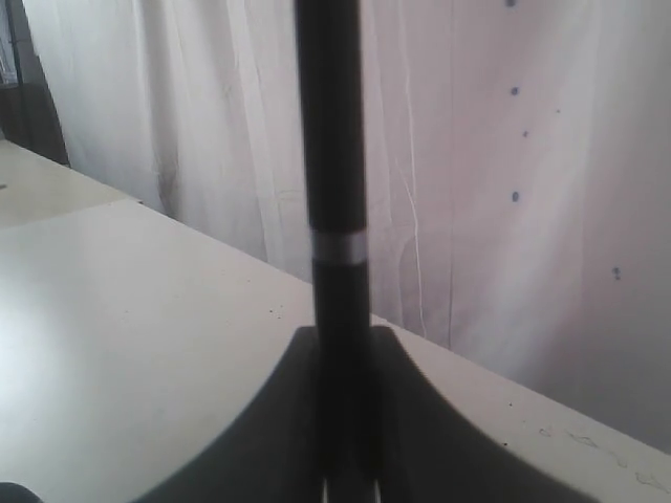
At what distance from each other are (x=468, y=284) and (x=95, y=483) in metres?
0.42

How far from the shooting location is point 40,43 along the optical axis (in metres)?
1.96

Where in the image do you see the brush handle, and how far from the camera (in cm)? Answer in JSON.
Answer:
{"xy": [333, 156], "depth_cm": 8.0}

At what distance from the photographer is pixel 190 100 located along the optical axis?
1073mm

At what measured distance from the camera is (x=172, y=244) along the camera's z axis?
0.88 metres

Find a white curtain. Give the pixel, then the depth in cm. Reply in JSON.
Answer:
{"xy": [524, 156], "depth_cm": 51.0}

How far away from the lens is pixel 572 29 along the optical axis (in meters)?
0.44

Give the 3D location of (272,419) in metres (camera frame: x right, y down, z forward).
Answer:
(-0.010, 0.029, 0.080)

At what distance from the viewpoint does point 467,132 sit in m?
0.56

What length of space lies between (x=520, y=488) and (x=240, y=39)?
0.89m

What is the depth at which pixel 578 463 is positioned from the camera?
0.38 meters

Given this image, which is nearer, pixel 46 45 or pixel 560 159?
pixel 560 159

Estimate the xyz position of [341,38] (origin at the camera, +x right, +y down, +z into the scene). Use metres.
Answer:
(0.001, -0.028, 0.075)

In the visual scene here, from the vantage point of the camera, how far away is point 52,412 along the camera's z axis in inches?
18.97

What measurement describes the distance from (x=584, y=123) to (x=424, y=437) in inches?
17.72

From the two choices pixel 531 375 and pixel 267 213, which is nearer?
pixel 531 375

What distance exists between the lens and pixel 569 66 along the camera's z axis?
1.485 ft

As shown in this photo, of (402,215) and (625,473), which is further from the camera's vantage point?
(402,215)

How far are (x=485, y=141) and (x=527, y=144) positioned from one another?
0.05 m
